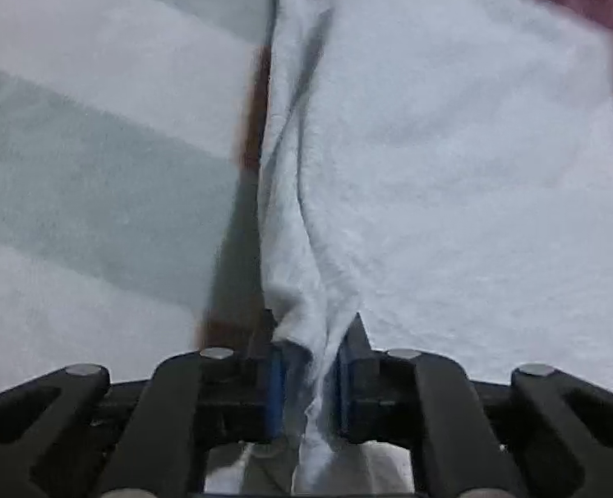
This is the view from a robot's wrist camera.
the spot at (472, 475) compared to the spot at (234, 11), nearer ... the spot at (472, 475)
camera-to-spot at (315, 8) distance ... 27.4 centimeters
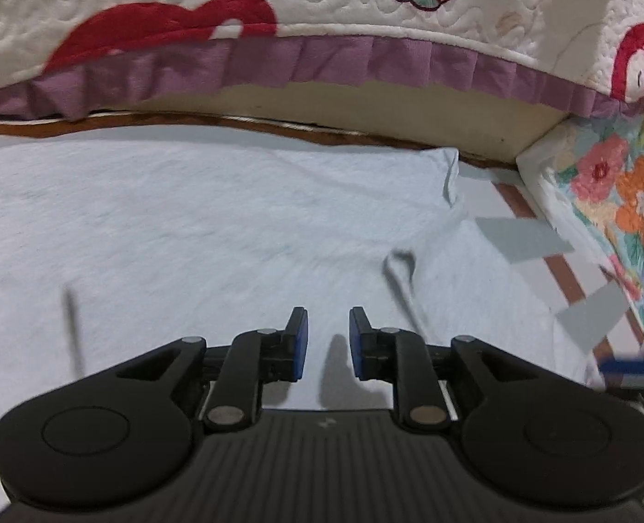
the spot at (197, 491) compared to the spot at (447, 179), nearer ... the spot at (197, 491)
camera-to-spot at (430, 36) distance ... 25.7 centimeters
